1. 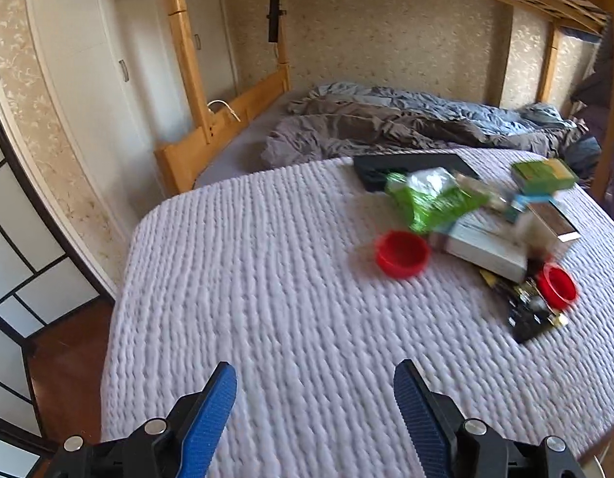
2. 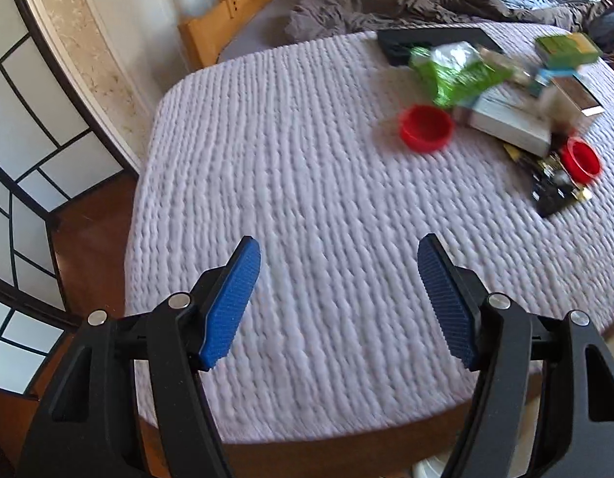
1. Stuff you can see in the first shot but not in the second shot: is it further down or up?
up
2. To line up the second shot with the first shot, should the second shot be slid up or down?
down
